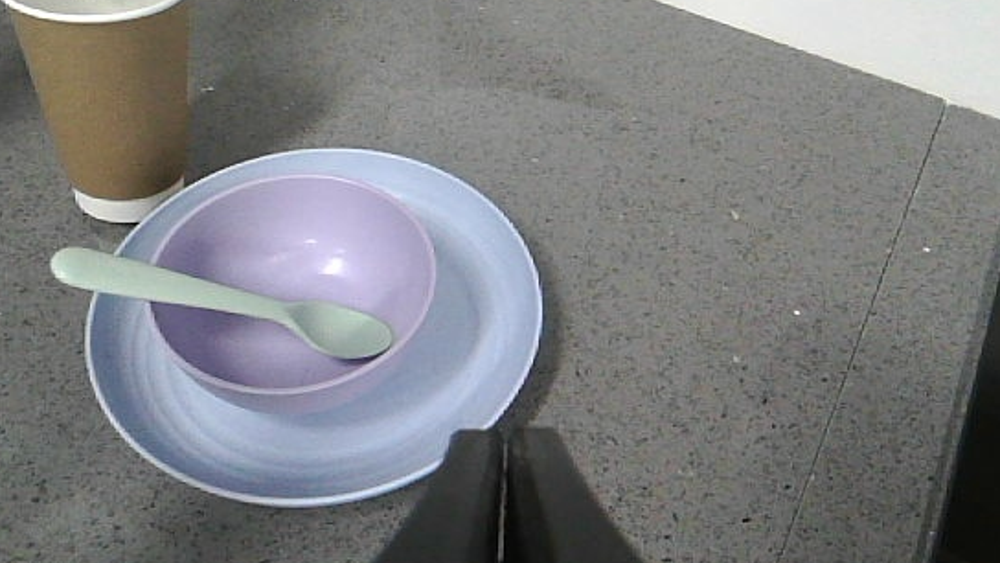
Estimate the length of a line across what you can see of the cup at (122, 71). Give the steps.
Real size ~ 7.3 cm
Endpoints: (42, 102), (186, 47)
Size in pixels = sqrt((186 - 42)**2 + (102 - 47)**2) = 154 px
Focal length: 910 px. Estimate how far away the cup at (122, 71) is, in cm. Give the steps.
Depth = focal length * real size / size in pixels = 910 * 7.3 / 154 = 43.1 cm
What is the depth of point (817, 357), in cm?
48.2
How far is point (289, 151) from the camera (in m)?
0.522
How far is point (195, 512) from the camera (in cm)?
40.4
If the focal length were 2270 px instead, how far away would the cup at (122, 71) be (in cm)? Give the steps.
Depth = focal length * real size / size in pixels = 2270 * 7.3 / 154 = 107.6 cm
